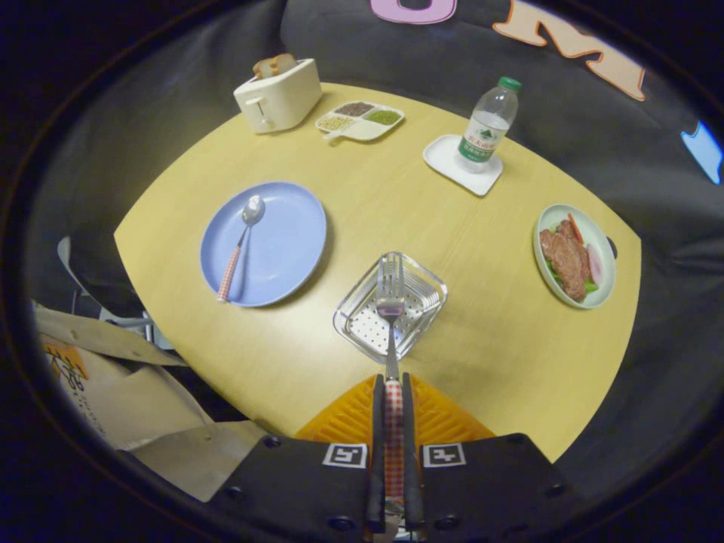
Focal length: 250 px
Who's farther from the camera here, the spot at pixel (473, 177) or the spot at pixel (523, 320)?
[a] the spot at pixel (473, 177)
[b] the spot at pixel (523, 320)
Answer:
a
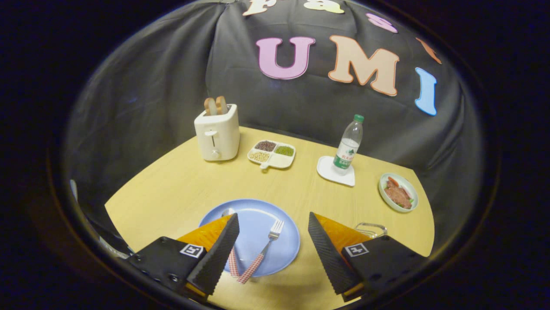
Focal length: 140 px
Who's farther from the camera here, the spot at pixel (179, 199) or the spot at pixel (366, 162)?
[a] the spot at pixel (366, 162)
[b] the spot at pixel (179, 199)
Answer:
a
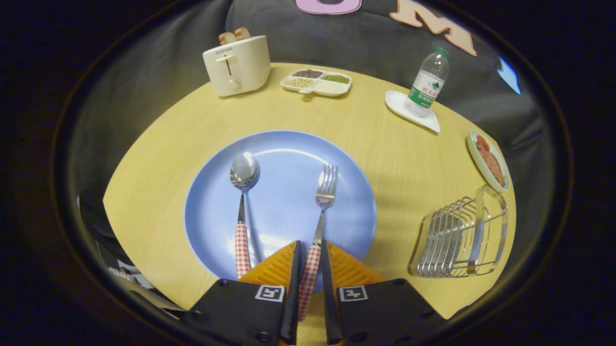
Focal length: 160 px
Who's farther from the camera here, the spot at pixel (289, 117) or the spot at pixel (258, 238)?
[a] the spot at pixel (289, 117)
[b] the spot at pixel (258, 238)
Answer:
a
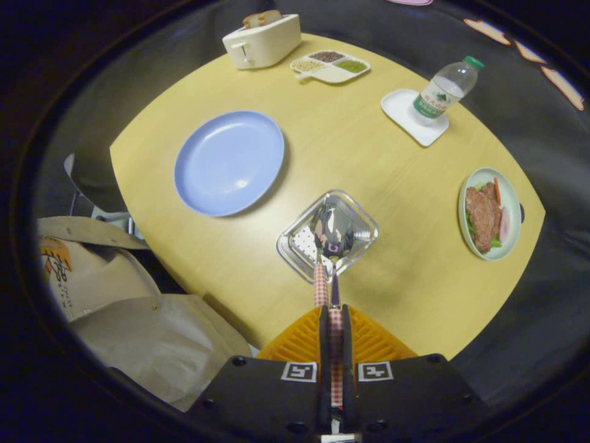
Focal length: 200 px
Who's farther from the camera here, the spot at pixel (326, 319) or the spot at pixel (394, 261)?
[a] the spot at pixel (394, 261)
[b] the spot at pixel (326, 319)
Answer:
a
